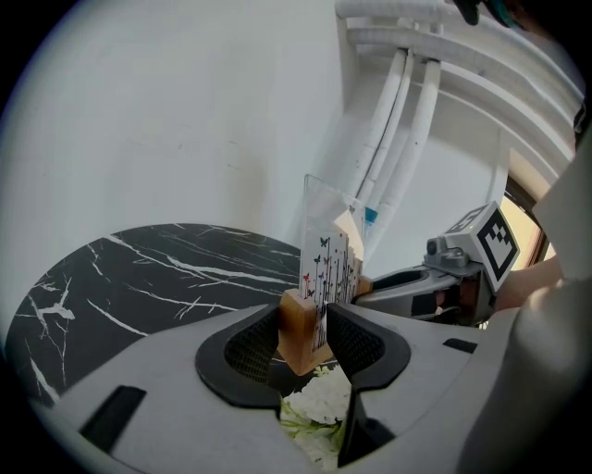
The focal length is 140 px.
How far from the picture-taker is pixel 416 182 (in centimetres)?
60.2

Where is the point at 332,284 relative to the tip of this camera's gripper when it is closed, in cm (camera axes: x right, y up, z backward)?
(2.1, 1.2, -0.4)

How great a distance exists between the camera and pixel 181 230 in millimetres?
337

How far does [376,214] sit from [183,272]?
0.37m

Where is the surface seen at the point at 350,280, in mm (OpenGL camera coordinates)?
(50, -43, -128)

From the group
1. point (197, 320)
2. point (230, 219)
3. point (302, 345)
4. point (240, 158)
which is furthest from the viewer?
point (230, 219)

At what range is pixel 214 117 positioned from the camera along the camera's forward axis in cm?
28.9

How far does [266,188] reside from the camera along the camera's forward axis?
59.1 cm

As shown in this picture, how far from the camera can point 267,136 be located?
461 mm

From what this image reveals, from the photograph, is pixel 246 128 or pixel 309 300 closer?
pixel 309 300

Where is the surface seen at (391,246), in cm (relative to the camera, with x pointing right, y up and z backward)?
(53.3, -5.7, -71.2)

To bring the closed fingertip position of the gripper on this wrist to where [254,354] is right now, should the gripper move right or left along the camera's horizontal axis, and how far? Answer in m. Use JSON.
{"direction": "left", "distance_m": 0.038}

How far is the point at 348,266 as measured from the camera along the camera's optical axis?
12.4cm

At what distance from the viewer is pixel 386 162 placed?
1.728 ft

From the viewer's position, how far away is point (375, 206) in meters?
0.58

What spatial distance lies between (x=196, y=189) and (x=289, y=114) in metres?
0.47

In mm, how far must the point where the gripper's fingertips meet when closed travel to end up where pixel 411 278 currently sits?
139

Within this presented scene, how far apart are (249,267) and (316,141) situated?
0.74 meters

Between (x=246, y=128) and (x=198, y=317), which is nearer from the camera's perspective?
(x=198, y=317)

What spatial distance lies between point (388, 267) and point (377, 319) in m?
0.82

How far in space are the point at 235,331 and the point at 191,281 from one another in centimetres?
23.1

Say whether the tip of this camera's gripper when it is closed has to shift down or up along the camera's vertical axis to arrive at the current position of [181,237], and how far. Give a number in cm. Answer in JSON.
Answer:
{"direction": "up", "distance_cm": 5.1}

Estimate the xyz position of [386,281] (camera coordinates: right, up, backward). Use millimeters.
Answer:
(110, -57, -155)

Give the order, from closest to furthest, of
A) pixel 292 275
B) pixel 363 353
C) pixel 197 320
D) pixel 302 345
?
pixel 363 353
pixel 302 345
pixel 197 320
pixel 292 275

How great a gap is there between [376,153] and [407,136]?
0.20m

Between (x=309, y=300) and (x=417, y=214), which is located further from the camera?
(x=417, y=214)

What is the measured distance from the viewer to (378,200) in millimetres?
564
